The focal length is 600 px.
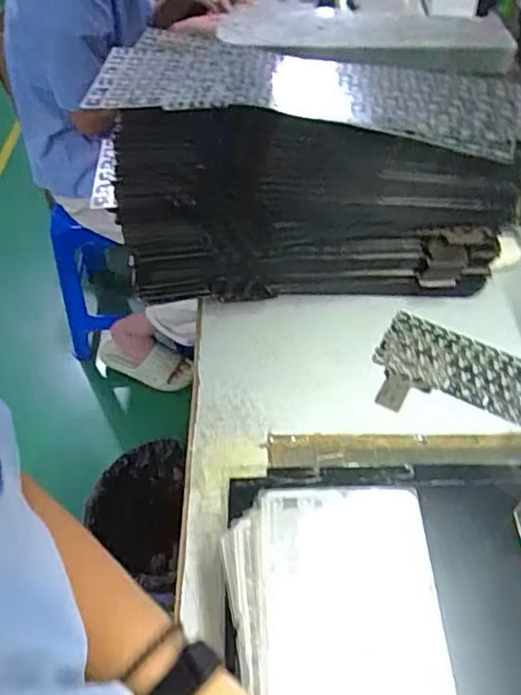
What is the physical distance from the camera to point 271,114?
51.7 cm

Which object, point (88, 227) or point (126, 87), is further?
point (88, 227)

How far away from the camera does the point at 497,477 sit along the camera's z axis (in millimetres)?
567

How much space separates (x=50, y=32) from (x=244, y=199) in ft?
2.44

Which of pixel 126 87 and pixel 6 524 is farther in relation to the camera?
pixel 126 87

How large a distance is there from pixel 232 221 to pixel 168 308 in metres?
0.85

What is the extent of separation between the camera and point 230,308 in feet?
2.24

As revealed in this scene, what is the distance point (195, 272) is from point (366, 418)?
23.3cm

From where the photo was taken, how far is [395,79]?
1.846 ft

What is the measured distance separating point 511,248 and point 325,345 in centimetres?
24.6

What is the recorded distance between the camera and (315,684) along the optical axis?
0.41 metres

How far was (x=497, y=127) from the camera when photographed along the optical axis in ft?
1.72

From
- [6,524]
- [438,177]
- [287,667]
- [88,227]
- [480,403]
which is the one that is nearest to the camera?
[6,524]

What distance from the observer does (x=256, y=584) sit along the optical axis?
1.460 ft

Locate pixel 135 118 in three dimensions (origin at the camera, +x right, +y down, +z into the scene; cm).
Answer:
(-11.6, -21.3, 55.2)

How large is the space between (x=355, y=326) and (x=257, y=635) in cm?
35.0

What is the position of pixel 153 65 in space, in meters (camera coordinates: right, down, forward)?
(-0.106, -0.280, 0.587)

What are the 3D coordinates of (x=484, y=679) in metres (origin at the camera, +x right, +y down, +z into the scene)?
(0.174, 0.259, 0.486)

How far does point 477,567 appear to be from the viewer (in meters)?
0.53

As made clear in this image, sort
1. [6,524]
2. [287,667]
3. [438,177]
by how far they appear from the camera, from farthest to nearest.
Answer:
[438,177] > [287,667] > [6,524]

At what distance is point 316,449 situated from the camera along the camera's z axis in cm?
59.0

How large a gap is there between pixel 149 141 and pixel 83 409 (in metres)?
1.24

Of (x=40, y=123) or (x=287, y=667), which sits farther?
(x=40, y=123)
